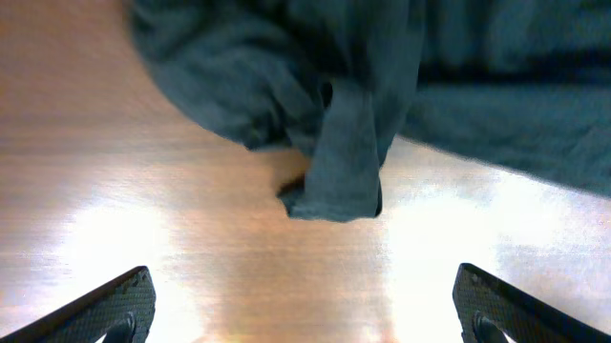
### From the wrist camera, does the dark fabric seen at (287, 71) show up left or right of the gripper?
A: right
B: left
B

### How far forward, along the gripper's axis, is the dark fabric seen at (287, 71) from the tips of the jaws?
A: 9 cm
B: 35 cm
C: 18 cm
D: 4 cm
C

### In image space from the wrist cam, does the gripper go up or down toward the dark fabric seen at (287, 71)?
A: up
B: down
A

